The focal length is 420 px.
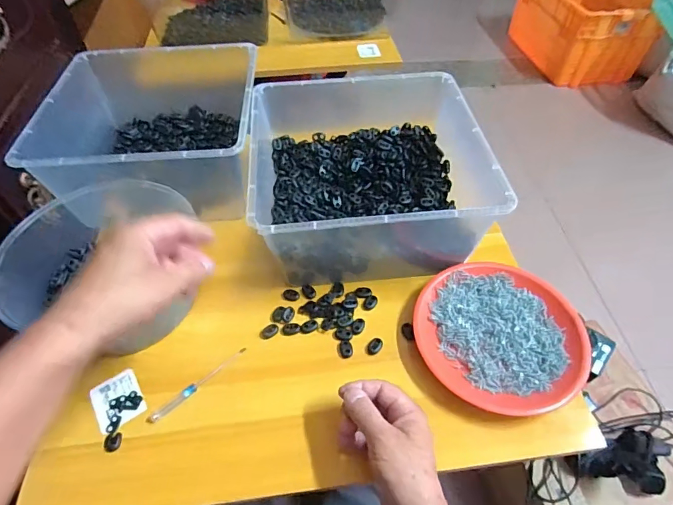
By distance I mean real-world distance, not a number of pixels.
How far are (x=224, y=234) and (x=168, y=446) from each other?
0.273 m

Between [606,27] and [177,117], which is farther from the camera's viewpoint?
[606,27]

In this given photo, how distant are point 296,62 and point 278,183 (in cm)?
51.0

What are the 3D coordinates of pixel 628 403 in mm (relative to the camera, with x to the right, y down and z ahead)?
(507, 262, 733)

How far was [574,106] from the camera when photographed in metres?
1.801

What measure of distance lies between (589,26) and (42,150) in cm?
191.3

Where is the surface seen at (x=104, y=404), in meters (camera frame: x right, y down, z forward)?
(-0.261, 0.171, 0.475)

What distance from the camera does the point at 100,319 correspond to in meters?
0.292

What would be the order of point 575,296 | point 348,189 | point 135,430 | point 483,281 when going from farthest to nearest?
point 575,296 → point 348,189 → point 483,281 → point 135,430

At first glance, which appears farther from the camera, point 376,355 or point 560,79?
point 560,79

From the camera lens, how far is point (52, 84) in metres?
0.631

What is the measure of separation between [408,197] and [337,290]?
0.580ft

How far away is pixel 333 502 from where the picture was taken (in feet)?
1.758

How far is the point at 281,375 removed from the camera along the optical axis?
0.494 metres

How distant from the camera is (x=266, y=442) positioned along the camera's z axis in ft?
1.489

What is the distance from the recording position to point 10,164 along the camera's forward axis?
53.0 cm

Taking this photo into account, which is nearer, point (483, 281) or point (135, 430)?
point (135, 430)

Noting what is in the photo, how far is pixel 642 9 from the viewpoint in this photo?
1.671m

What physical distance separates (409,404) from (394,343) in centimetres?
11.5

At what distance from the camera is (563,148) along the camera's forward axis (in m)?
1.878

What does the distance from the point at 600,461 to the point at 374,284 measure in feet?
1.487

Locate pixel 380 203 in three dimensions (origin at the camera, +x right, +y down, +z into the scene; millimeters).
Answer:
(64, -72, 621)

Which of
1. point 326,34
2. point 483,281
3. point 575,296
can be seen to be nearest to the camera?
point 483,281
